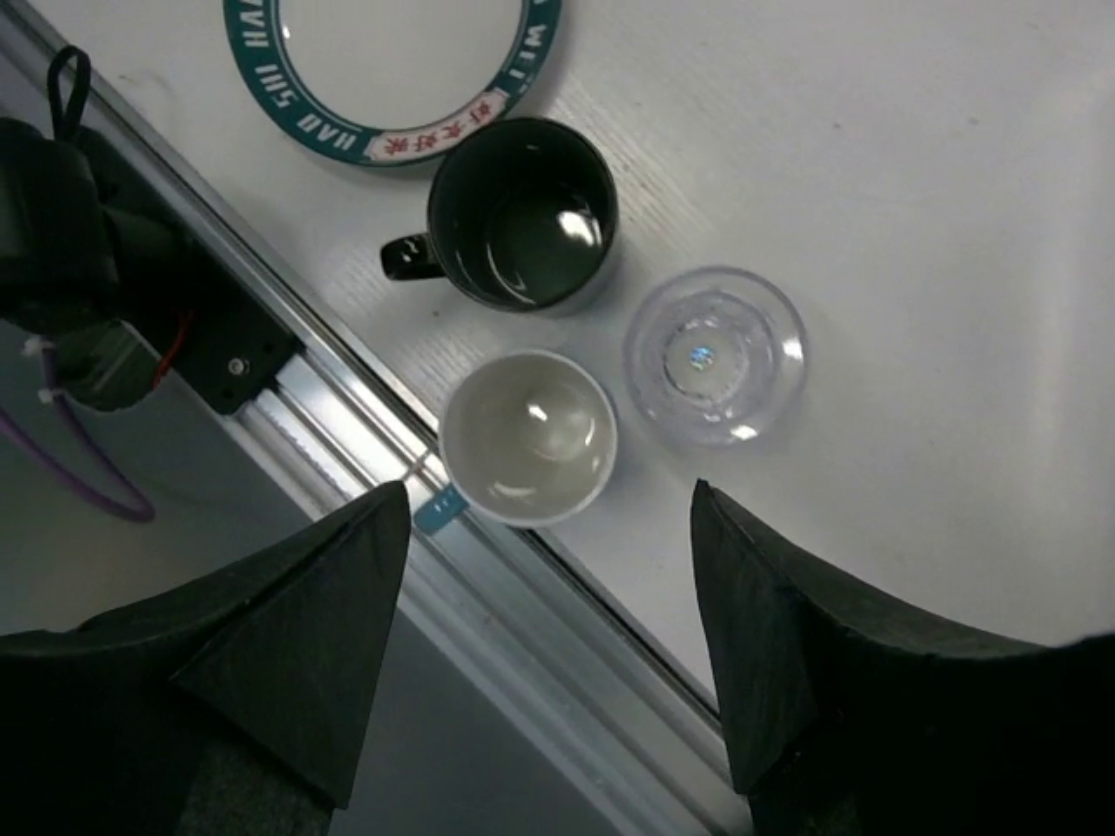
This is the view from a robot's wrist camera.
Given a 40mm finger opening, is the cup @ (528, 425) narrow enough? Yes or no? no
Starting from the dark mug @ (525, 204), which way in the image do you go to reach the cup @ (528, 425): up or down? down
